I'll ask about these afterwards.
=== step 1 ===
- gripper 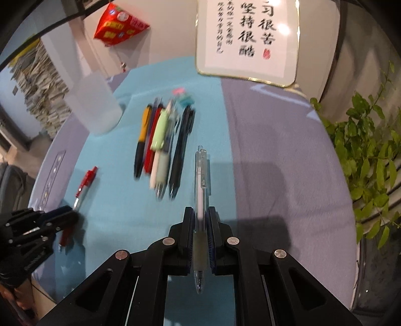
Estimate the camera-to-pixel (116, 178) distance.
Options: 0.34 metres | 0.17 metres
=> 0.17 metres
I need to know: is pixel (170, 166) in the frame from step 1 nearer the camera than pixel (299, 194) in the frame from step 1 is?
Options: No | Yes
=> No
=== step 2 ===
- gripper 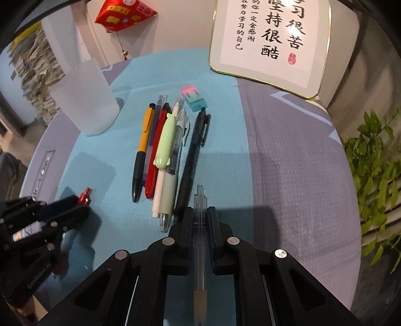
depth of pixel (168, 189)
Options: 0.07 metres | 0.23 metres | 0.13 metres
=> 0.13 metres
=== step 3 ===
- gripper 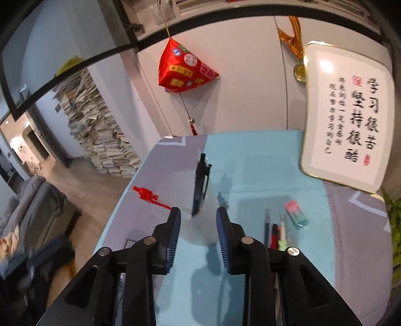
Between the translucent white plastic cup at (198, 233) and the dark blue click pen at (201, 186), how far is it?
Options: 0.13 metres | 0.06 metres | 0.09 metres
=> 0.06 metres
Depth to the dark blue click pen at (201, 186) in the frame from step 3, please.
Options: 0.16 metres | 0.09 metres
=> 0.16 metres
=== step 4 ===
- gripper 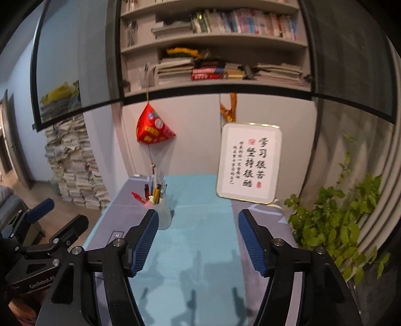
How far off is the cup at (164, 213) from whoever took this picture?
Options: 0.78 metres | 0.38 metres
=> 0.38 metres
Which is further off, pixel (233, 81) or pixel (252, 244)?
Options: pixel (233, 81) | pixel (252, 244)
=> pixel (233, 81)
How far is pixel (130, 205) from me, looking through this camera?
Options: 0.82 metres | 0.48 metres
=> 0.48 metres
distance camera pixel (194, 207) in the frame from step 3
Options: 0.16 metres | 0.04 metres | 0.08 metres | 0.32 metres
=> 0.16 metres
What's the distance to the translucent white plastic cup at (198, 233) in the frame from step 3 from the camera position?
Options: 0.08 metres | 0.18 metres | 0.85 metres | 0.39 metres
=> 0.18 metres
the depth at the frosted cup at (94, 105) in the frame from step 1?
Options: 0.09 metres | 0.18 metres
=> 0.18 metres
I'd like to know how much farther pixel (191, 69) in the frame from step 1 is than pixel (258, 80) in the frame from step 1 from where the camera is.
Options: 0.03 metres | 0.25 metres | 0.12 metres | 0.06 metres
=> 0.06 metres
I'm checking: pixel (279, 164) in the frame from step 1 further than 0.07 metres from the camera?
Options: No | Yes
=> Yes
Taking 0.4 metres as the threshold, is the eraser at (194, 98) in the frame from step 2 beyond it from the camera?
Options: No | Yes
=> No
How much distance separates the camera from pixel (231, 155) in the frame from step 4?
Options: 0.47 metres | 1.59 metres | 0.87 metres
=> 0.47 metres
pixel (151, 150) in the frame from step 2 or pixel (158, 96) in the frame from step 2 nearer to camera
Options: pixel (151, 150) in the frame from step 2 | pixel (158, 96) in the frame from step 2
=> pixel (151, 150) in the frame from step 2
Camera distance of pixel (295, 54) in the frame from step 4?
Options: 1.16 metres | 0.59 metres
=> 0.59 metres
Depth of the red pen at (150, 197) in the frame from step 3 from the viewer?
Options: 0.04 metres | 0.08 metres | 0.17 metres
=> 0.17 metres
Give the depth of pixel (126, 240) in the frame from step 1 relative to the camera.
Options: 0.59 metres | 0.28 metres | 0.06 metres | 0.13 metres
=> 0.13 metres
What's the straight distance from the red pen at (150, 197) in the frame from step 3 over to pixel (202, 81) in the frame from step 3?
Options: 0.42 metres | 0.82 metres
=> 0.42 metres
